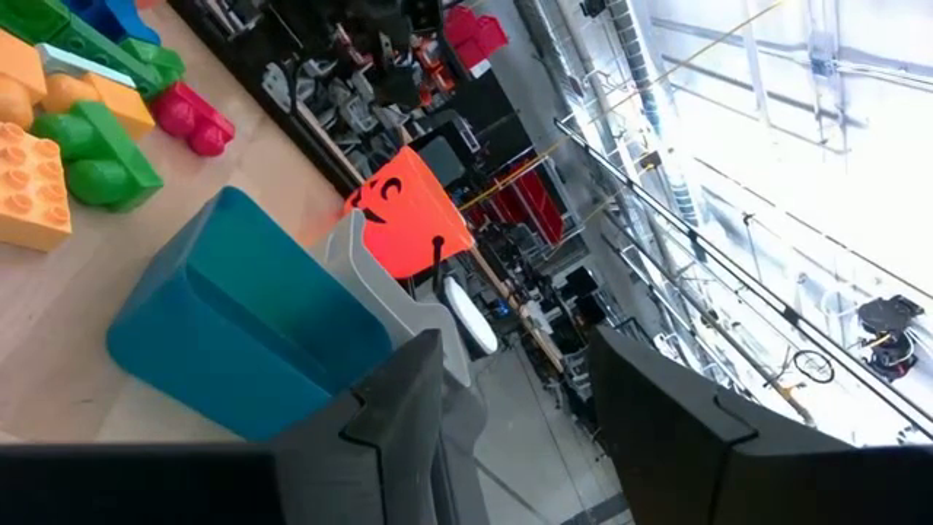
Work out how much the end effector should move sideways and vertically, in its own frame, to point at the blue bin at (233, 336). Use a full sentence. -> To line the gripper up with the blue bin at (233, 336) in its own frame, it should move 13.0 cm to the left and 6.3 cm down.
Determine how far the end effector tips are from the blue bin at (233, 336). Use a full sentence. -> The Euclidean distance from the gripper fingertips to the blue bin at (233, 336) is 18.5 cm.
